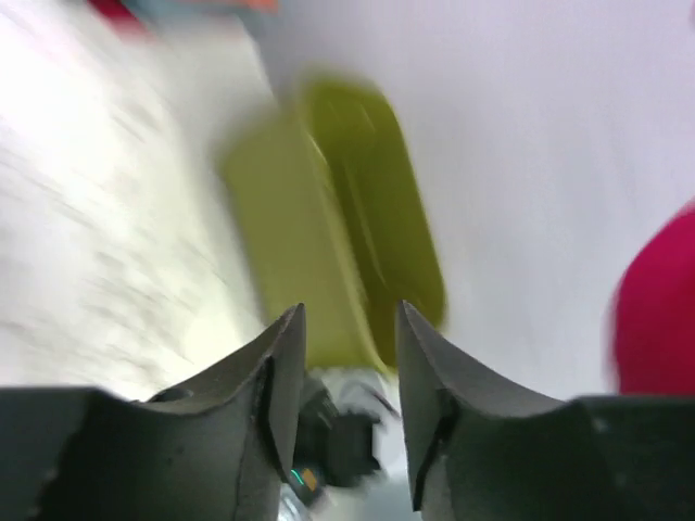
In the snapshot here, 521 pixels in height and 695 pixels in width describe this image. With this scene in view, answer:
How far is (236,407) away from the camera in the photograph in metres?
0.066

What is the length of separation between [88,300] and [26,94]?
19.1 centimetres

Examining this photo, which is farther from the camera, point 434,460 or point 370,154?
point 370,154

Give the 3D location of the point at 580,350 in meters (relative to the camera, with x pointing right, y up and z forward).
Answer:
(0.332, -0.129, 0.618)

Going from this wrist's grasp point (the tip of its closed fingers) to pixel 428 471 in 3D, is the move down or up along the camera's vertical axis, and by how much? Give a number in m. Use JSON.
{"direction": "down", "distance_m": 0.021}

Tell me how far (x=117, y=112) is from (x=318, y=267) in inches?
10.66

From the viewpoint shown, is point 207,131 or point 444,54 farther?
point 444,54

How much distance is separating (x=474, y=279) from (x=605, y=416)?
65.5cm

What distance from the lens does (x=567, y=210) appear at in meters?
0.577

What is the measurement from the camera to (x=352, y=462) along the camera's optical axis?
0.443 m

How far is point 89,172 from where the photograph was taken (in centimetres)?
40.9

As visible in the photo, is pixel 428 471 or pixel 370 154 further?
pixel 370 154

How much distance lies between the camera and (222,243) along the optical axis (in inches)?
20.99

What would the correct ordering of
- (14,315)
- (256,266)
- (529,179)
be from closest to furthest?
(14,315)
(256,266)
(529,179)

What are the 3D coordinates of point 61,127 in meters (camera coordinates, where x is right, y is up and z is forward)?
(-0.274, 0.127, 0.394)

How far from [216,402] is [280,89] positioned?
2.424 feet

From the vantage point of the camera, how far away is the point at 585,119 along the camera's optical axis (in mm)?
539

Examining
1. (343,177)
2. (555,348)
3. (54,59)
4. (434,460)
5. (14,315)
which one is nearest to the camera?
(434,460)

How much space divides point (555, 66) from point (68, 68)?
1.827 ft

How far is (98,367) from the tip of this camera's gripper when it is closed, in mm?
336

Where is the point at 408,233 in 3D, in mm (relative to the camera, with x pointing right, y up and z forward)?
(90, 46, 690)

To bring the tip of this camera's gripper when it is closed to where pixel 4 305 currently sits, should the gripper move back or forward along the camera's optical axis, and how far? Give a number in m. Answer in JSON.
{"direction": "forward", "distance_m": 0.183}

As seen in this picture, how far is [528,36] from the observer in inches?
21.57

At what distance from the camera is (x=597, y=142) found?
1.766 ft

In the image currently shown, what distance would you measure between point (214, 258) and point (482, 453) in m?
0.504

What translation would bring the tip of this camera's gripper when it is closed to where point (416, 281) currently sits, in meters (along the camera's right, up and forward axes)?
(0.106, -0.013, 0.554)

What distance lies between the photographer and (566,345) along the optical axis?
62.5 cm
